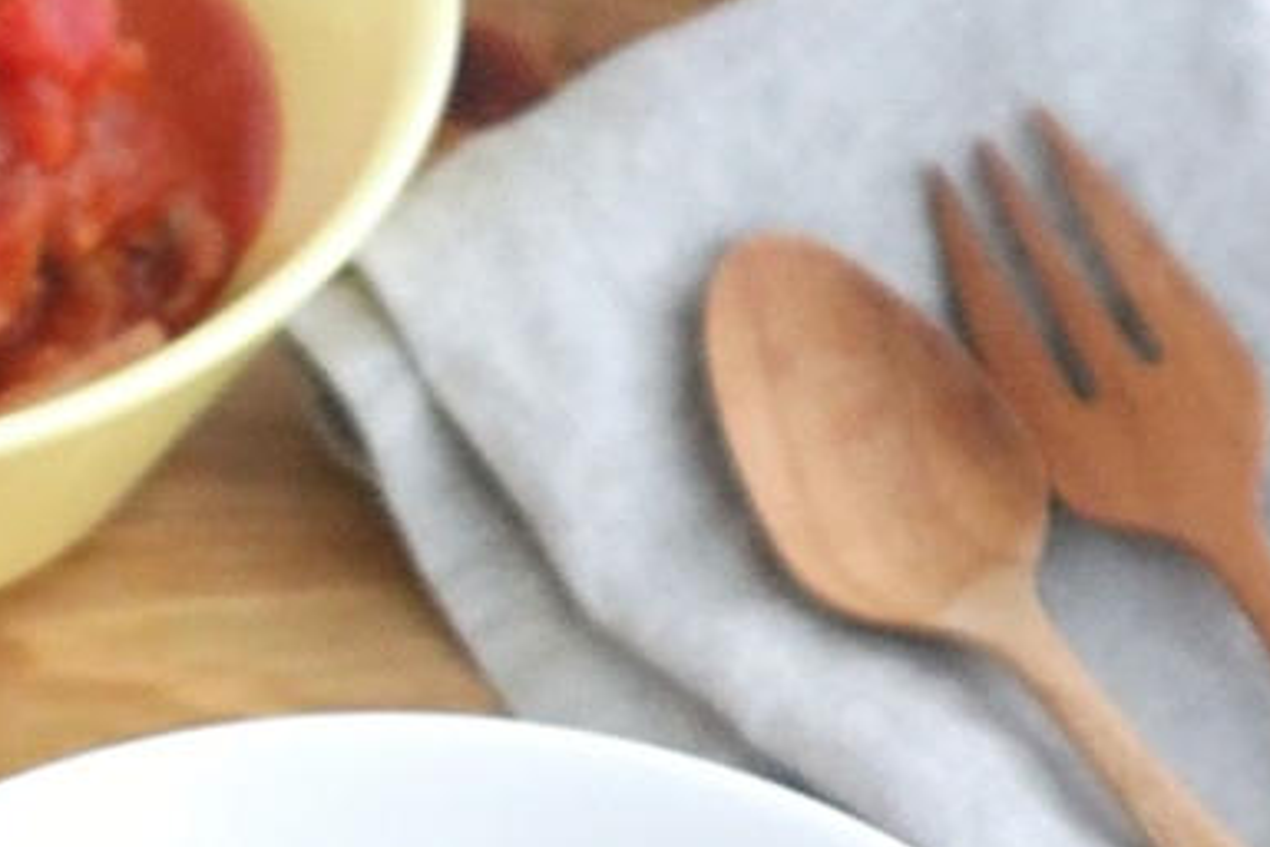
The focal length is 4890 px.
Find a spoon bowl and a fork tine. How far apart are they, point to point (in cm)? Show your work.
Spoon bowl: at (868, 435), depth ≈ 56.9 cm
Fork tine: at (1132, 246), depth ≈ 58.6 cm
Difference across the image ≈ 4.1 cm
Depth difference = 58.6 - 56.9 = 1.7 cm
Straight-line distance = √(difference across the image² + depth difference²) = √(4.1² + 1.7²) = 4.4 cm
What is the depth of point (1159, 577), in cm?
56.9
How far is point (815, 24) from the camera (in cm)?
60.7
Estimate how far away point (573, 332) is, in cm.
58.2
